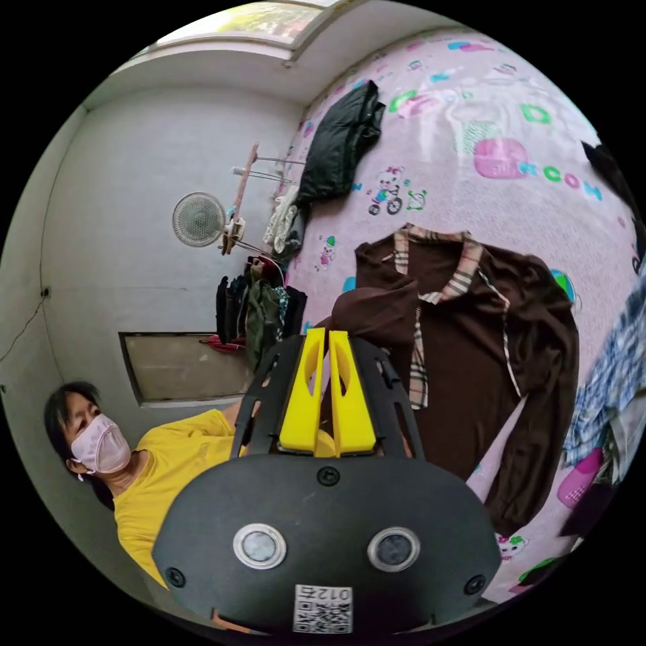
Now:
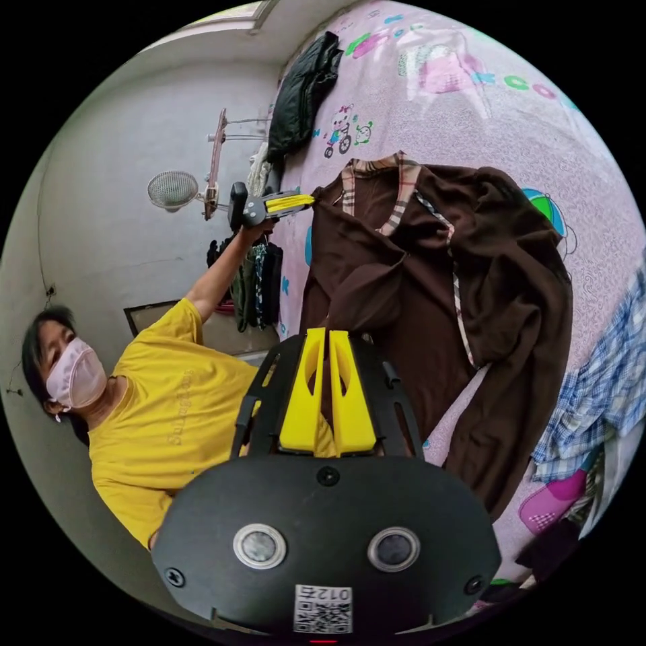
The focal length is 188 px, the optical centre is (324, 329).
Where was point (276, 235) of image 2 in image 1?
[300, 280]
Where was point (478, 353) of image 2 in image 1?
[523, 387]
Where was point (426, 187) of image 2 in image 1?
[485, 264]
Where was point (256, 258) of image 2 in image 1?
[280, 301]
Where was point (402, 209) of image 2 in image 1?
[466, 280]
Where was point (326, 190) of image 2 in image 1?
[373, 247]
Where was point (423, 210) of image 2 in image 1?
[481, 282]
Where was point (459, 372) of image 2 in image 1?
[508, 403]
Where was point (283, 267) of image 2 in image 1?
[307, 312]
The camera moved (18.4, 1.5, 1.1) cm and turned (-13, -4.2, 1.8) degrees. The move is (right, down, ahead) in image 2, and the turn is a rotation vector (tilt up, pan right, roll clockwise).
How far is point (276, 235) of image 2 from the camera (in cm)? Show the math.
Same point in image 1: (300, 280)
Lens distortion: too large to triangulate
Depth: about 98.5 cm
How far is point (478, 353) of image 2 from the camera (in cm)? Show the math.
Same point in image 1: (523, 387)
Lens distortion: too large to triangulate
Depth: about 19.7 cm
